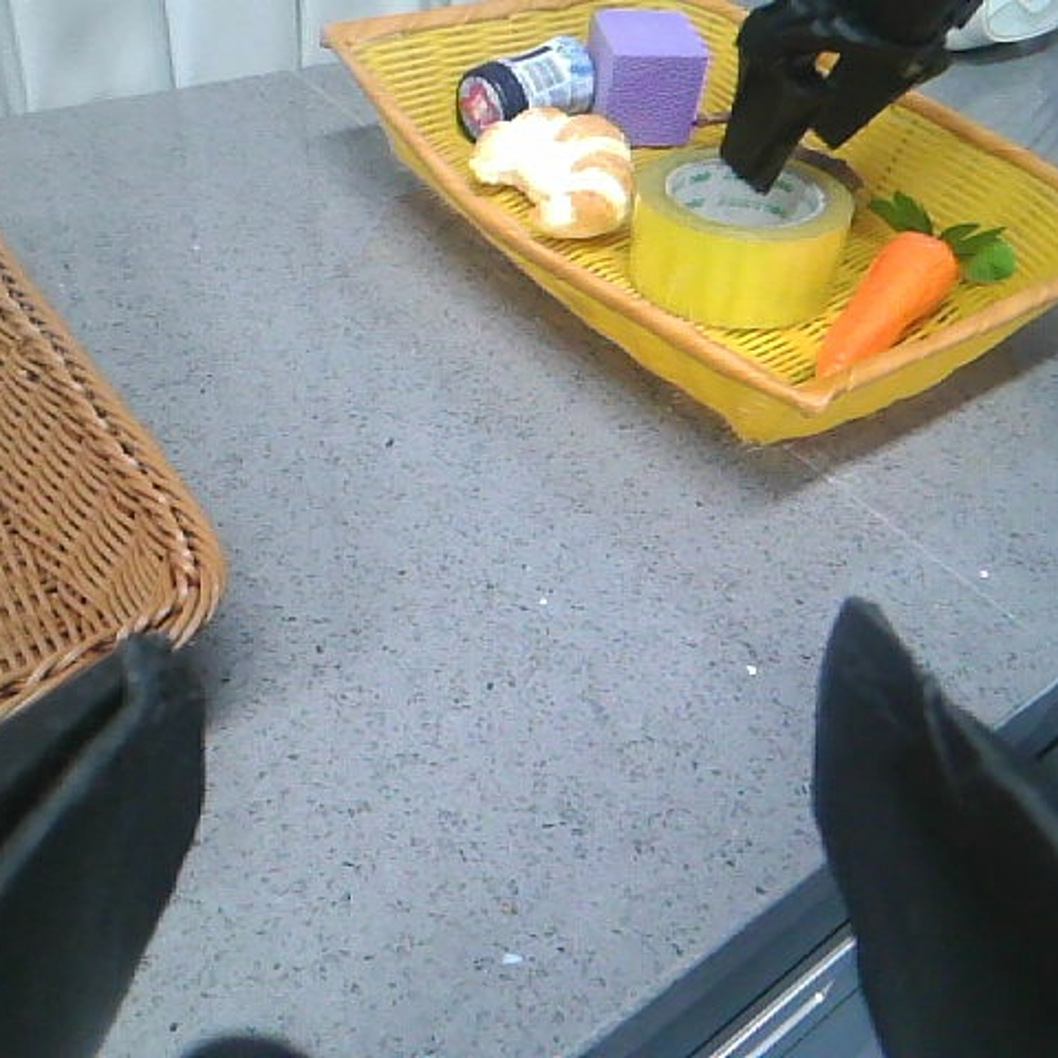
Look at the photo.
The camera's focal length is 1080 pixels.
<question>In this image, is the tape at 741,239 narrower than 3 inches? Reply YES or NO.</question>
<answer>NO</answer>
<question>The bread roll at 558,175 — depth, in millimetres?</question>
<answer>580 millimetres</answer>
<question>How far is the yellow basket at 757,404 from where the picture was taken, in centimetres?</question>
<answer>44.7 centimetres</answer>
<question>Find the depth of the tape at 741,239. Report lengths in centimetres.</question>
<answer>51.3 centimetres</answer>
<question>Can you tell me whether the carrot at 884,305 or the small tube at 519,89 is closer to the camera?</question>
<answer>the carrot</answer>
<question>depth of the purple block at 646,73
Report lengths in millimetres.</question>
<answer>652 millimetres</answer>
